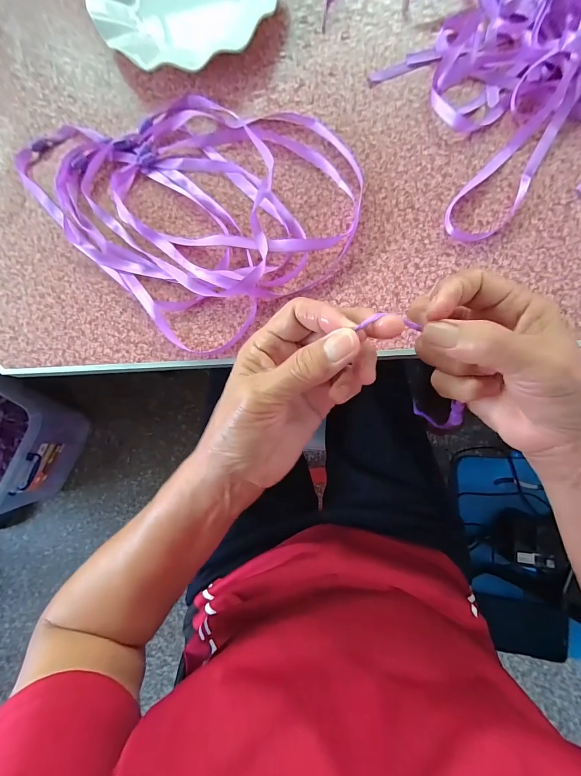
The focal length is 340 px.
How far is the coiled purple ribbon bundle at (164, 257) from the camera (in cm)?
31.4
